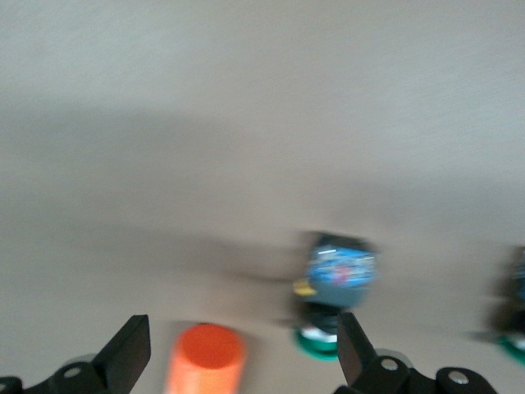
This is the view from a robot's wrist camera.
camera view, up or down, to get the fingers pointed at the orange cylinder @ (206, 361)
Answer: down
what's the forward distance to the orange cylinder @ (206, 361) from the fingertips along the approach axis
Give it in centimeters. Leave out the unit.
Answer: 4.0
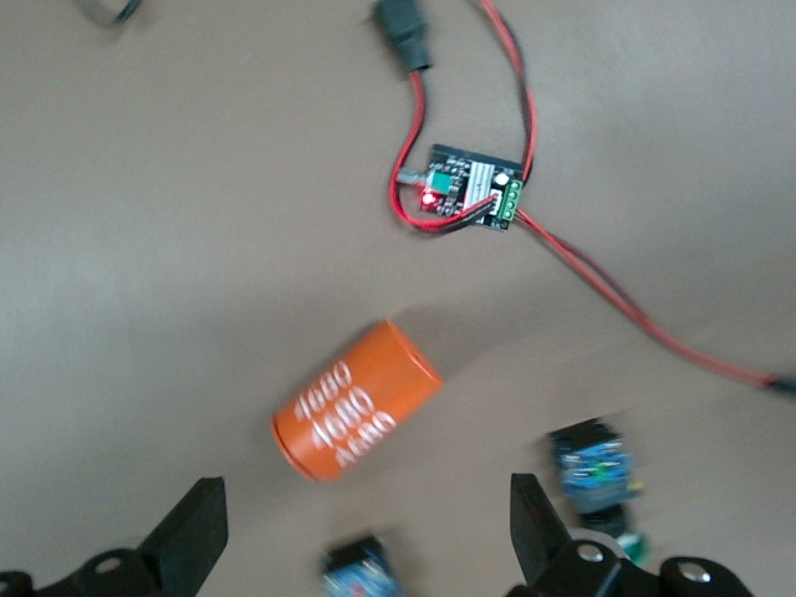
what's the forward distance to the green button @ (596, 464) from the fingertips along the approach axis
Give it in centimeters. Leave out the unit.
Answer: 9.7
